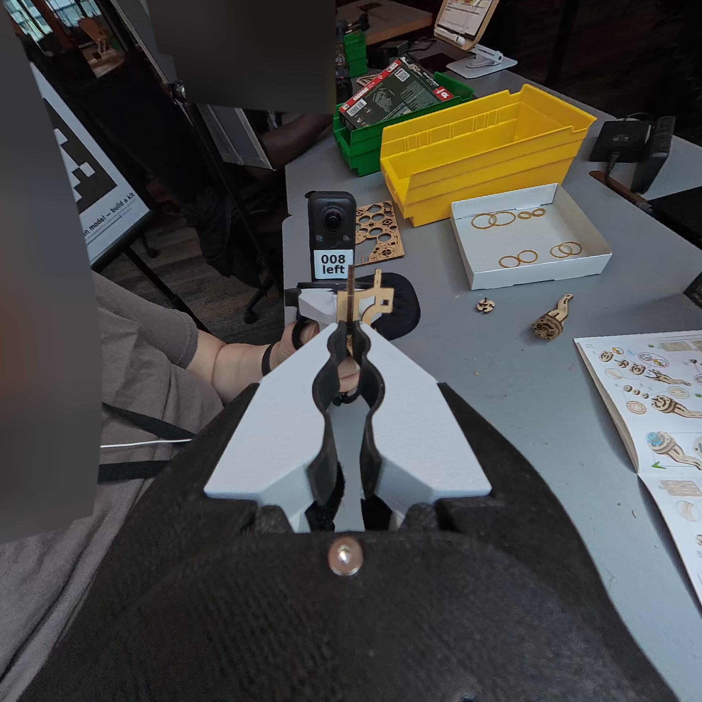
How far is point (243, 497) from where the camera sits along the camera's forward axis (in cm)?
6.4

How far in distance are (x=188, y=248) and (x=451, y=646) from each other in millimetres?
2571

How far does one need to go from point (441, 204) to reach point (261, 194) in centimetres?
75.5

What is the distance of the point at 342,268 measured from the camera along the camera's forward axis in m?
0.303

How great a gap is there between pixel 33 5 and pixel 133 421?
21.984ft

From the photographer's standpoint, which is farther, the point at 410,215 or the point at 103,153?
the point at 103,153

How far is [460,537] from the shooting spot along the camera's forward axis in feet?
0.173

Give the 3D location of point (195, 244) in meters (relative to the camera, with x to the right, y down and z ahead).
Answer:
(-1.144, -0.781, 2.166)

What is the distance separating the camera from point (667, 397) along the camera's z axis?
284mm

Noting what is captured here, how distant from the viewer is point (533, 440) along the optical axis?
301mm

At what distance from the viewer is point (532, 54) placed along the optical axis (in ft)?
9.472

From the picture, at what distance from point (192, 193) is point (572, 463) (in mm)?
1274

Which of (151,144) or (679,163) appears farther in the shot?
(151,144)

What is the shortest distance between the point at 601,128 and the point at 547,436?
27.72 inches

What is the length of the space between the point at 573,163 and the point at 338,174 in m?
0.503

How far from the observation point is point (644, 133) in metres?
0.513

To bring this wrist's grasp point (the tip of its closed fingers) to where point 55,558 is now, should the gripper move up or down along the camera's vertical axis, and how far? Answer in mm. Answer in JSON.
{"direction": "down", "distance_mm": 162}

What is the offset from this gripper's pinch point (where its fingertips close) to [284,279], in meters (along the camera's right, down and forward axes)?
(-0.121, -0.119, 0.389)

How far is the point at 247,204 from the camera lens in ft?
3.341

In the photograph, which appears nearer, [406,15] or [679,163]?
[679,163]

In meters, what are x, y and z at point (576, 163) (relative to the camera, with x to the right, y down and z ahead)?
(0.423, -0.351, 0.553)

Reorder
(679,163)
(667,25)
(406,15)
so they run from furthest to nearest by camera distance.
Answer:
1. (667,25)
2. (406,15)
3. (679,163)

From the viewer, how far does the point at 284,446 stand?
0.074 meters

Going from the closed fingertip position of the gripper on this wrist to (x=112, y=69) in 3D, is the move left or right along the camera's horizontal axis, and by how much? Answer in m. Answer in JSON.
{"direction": "left", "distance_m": 0.760}

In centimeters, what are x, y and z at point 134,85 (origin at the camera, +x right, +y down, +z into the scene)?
(-73.3, -89.6, 99.5)

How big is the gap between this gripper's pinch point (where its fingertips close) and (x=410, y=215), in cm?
44.3

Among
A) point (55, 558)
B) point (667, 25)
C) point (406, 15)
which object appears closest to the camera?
point (55, 558)
